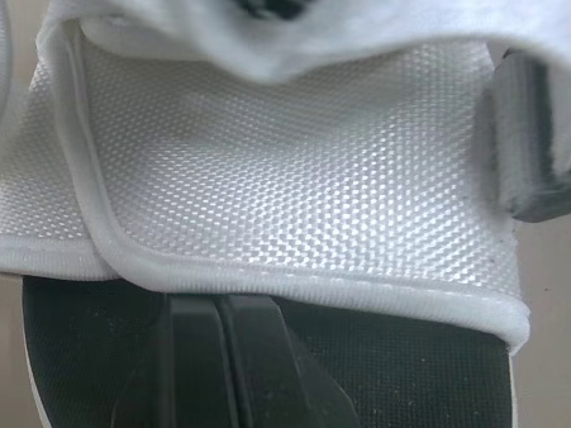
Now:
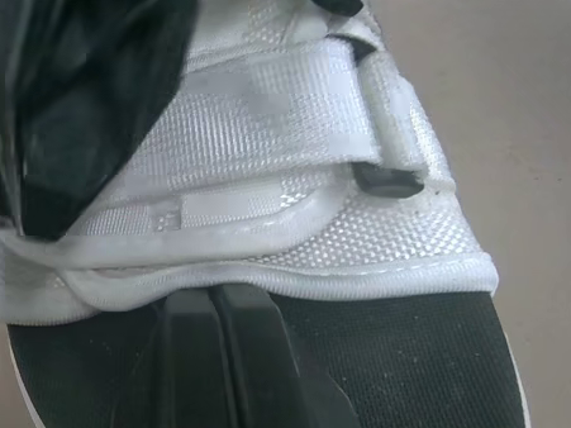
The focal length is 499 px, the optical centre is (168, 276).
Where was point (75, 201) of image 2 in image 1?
moved
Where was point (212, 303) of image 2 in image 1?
on the gripper
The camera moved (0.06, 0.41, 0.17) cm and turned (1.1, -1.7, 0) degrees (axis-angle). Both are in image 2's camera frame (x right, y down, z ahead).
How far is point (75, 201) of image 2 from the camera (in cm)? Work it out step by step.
Match in image 1: it moved, so can't triangulate
Depth by eye ≈ 8.1 cm
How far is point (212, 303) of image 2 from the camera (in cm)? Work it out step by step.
Match in image 1: it moves with the camera, so can't triangulate
Depth by eye ≈ 8.4 cm
